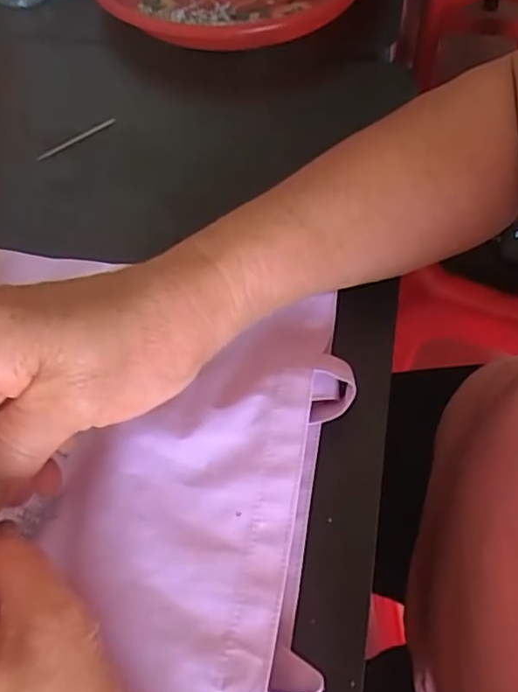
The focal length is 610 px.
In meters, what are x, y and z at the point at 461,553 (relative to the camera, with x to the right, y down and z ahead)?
(0.114, 0.115, 0.339)

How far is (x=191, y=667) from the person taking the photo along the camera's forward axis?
23.4cm

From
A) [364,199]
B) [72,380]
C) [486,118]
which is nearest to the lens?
[72,380]

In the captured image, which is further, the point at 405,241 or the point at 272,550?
the point at 405,241

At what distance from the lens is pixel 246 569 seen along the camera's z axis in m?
0.253

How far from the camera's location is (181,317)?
227 millimetres

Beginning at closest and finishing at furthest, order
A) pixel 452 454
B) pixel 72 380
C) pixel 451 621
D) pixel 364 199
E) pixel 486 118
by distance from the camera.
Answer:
pixel 72 380 → pixel 364 199 → pixel 486 118 → pixel 451 621 → pixel 452 454

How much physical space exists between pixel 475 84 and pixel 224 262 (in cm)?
18.9

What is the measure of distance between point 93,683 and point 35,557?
0.047 metres

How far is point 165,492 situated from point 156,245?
0.180m

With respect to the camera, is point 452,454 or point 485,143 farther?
point 452,454

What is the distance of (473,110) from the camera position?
0.997 feet

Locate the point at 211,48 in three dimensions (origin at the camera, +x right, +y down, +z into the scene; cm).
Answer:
(-3.4, -21.9, 43.9)

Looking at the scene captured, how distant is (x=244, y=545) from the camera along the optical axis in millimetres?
259

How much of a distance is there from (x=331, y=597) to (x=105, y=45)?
410mm

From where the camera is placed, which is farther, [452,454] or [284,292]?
[452,454]

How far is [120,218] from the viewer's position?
1.286ft

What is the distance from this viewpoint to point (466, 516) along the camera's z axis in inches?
13.56

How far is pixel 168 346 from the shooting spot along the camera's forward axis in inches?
8.78

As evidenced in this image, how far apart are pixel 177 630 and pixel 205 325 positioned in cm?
11.8

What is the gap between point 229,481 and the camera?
10.62 inches

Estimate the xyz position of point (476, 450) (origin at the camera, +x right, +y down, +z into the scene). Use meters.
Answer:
(0.130, 0.062, 0.359)

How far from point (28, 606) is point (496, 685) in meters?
0.217
